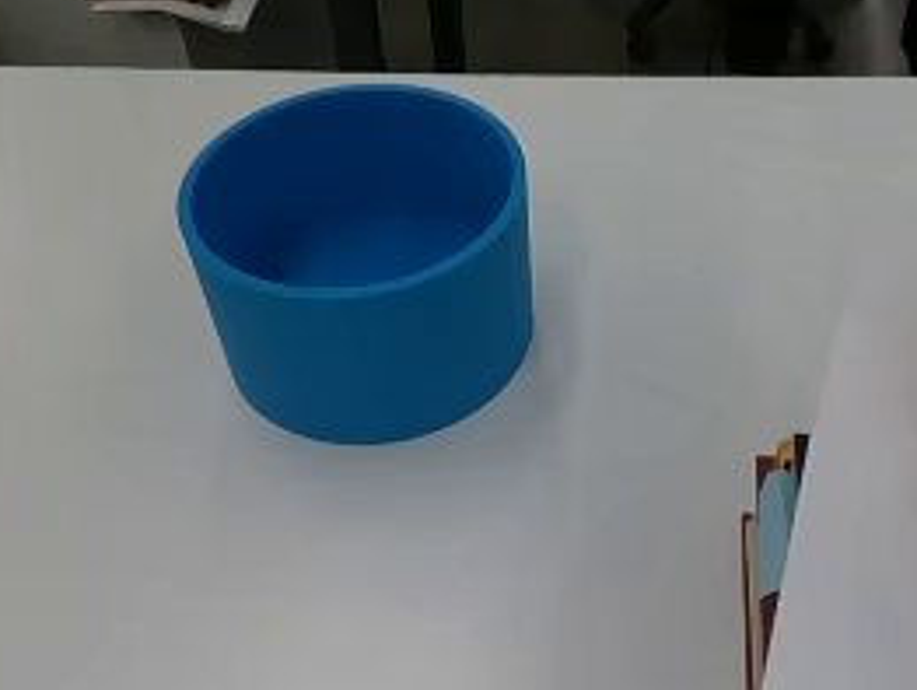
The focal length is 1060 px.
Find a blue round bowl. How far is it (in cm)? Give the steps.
Pixel: (355, 218)
Endpoints: (346, 88), (366, 441)
Size in the image = √((366 − 346)² + (441 − 88)²) = 354 px
True size ≈ 18.8 cm
Depth = focal length × true size / size in the image = 1060 × 18.8 / 354 = 56.3 cm
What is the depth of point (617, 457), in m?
0.507
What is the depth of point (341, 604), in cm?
45.9
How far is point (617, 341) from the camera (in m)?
0.560
